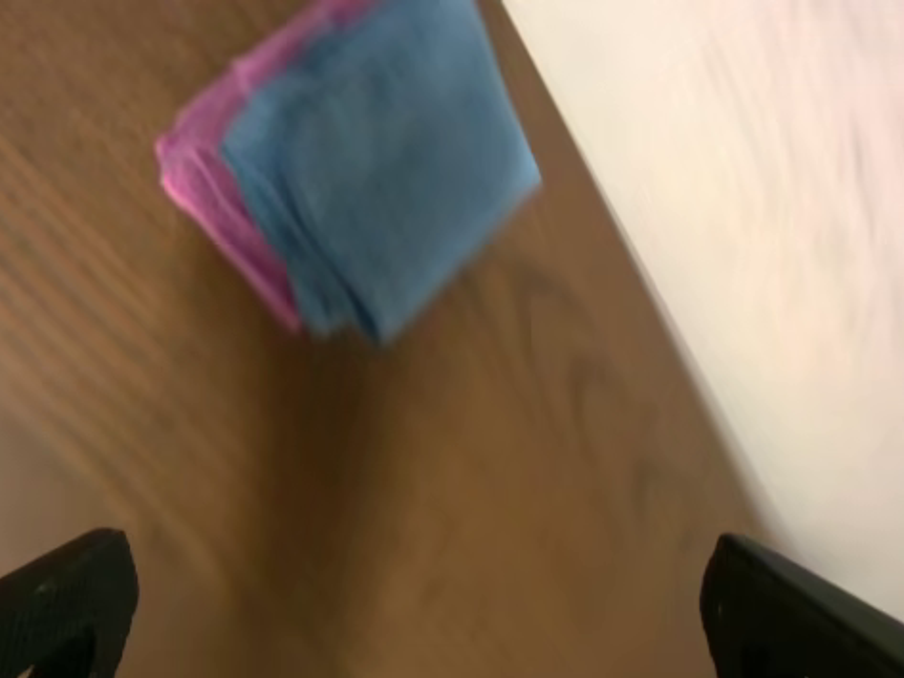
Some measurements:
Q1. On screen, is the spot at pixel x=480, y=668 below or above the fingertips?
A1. below

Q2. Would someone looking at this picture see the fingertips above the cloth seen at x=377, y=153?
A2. no

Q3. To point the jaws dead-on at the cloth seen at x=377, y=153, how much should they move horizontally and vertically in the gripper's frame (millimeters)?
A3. left by 16 mm / up by 28 mm

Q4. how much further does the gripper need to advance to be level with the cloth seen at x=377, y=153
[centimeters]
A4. ~20.6 cm

